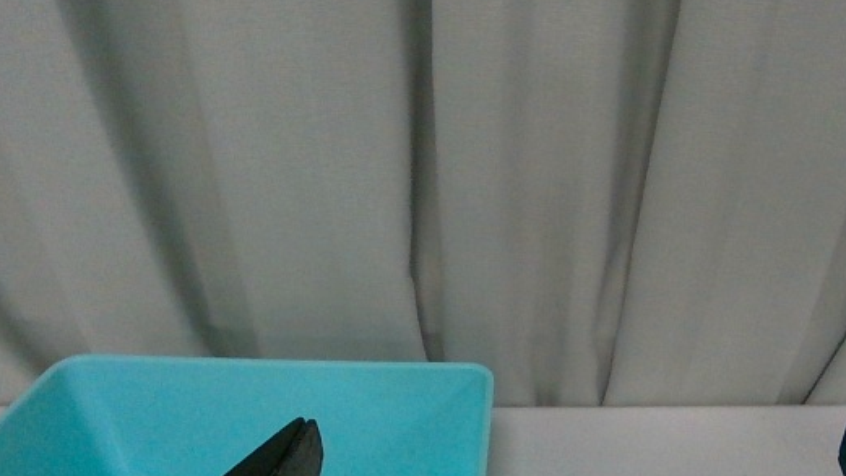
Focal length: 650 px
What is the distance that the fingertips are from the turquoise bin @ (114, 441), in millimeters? 383 millimetres
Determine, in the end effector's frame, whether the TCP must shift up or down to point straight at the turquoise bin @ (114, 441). down
